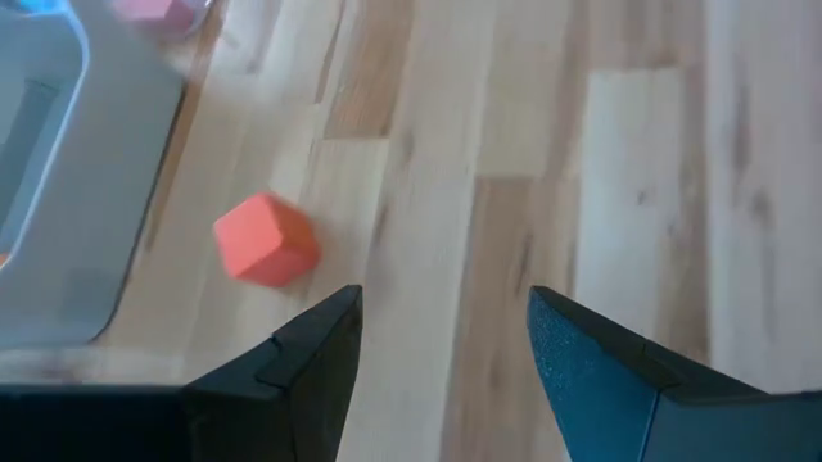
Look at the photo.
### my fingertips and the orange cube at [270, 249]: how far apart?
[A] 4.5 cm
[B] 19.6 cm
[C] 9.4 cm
[C] 9.4 cm

